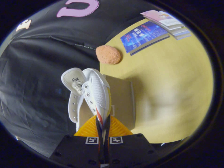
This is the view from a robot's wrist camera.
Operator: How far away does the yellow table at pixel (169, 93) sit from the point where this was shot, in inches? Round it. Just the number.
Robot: 9
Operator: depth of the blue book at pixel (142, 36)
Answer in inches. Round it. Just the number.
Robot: 11
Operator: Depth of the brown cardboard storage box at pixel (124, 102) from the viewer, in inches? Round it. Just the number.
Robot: 11
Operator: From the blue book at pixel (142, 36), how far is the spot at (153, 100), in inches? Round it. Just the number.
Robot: 14
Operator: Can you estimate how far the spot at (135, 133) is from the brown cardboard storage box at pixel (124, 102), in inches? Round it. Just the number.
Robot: 8
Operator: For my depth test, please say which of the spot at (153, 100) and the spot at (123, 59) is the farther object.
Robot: spot at (123, 59)
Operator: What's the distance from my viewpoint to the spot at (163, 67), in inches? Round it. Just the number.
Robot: 10
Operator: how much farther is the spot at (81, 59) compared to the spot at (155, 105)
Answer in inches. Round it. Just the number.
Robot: 17
